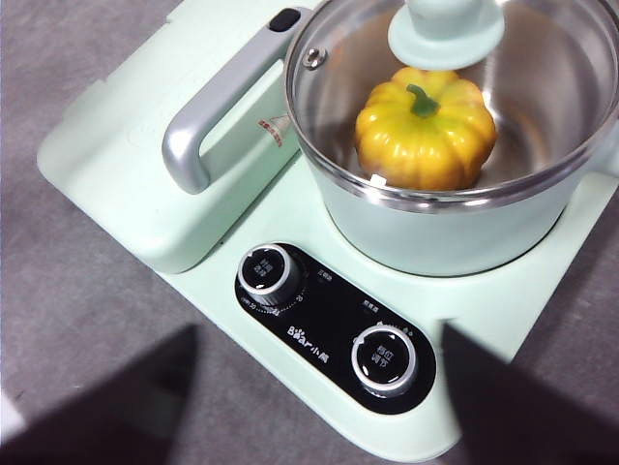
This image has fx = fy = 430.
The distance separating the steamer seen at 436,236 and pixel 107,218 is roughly 8.3 inches.
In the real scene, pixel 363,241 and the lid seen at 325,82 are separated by 3.7 inches, point to point.
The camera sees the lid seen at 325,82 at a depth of 9.8 inches.
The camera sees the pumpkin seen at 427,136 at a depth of 9.4 inches.
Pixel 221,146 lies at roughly 11.1 inches from the camera.
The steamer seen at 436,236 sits 8.2 inches from the camera.
